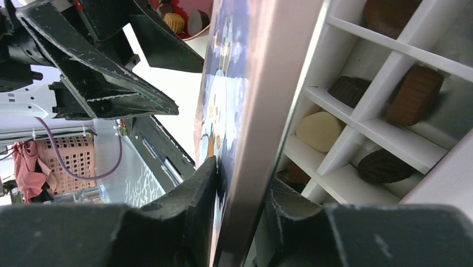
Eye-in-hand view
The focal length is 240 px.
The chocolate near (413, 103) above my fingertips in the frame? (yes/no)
Yes
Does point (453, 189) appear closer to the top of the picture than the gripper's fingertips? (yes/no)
No
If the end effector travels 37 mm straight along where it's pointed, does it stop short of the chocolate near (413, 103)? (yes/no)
No
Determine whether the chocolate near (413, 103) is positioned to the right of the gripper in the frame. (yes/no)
Yes
